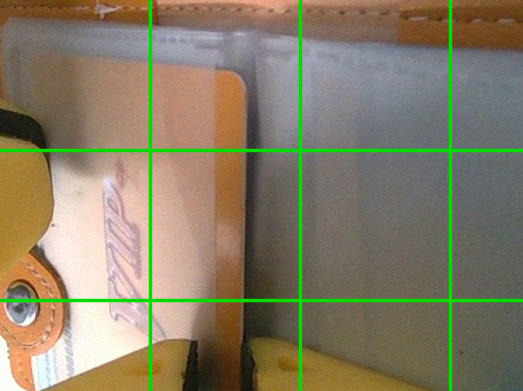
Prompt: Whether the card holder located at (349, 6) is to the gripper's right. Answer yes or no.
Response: Yes.

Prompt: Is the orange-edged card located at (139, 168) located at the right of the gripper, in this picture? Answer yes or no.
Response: No.

